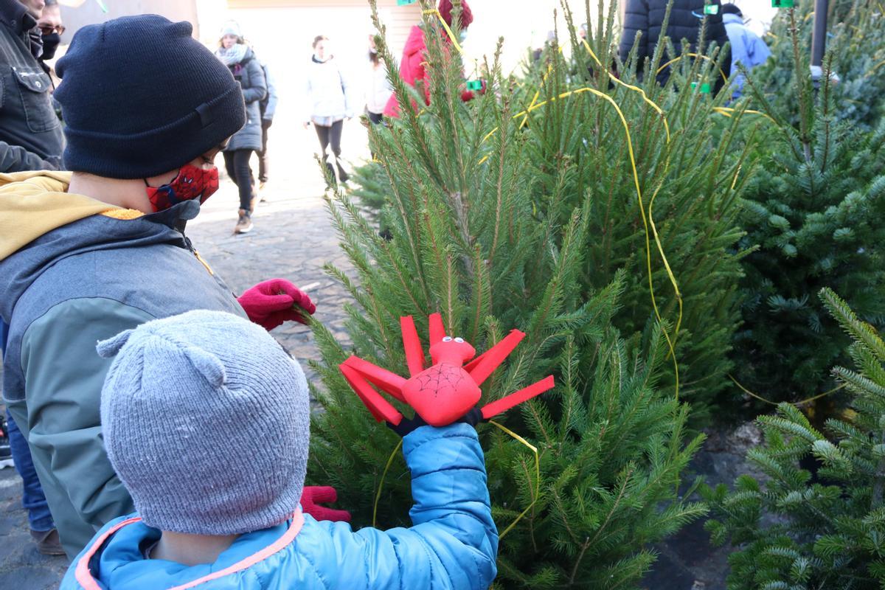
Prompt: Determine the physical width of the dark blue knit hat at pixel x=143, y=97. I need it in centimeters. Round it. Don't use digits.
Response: twenty-one centimetres

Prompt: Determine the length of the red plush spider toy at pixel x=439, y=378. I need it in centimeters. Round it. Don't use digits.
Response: twenty-one centimetres

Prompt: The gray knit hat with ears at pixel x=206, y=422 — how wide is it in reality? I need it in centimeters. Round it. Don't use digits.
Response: nineteen centimetres

